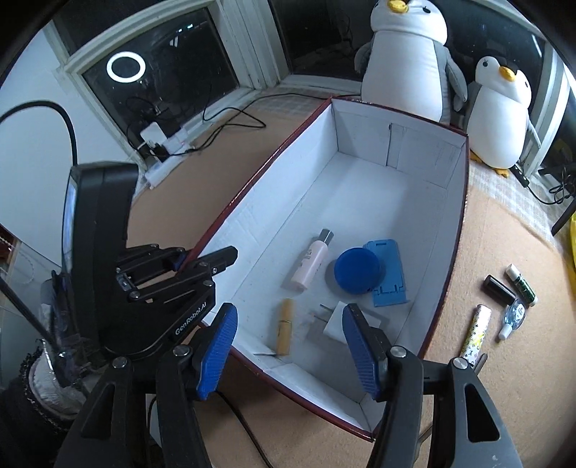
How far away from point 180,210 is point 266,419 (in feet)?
1.130

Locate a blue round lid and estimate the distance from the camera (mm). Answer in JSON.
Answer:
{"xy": [357, 267], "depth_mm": 225}

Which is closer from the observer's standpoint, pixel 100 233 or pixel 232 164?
pixel 100 233

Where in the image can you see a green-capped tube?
(522, 284)

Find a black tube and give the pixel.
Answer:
(499,290)

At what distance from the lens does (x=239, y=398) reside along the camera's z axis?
0.657ft

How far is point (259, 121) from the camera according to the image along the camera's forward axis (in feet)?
1.404

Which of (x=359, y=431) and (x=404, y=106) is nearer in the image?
(x=359, y=431)

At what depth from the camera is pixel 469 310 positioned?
184 millimetres

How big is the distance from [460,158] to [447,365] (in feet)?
0.807

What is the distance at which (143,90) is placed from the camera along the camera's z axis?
1.062ft

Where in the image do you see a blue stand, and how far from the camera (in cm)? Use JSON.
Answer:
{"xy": [389, 275], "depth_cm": 22.2}

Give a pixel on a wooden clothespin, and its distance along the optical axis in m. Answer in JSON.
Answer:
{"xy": [284, 331], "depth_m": 0.220}

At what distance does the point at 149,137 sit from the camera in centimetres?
37.2

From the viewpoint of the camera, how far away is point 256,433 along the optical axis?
7.00 inches

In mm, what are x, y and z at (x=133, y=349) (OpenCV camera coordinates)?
(-75, 48, 80)

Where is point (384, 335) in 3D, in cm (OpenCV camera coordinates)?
(4.1, 3.7, 8.5)

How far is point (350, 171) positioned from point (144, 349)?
321 millimetres

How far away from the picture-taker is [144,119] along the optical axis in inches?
13.79

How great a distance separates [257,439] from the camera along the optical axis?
0.174m

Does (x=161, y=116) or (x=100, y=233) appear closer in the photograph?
(x=100, y=233)

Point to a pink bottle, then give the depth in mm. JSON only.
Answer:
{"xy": [310, 265], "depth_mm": 235}

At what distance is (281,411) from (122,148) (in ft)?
1.798
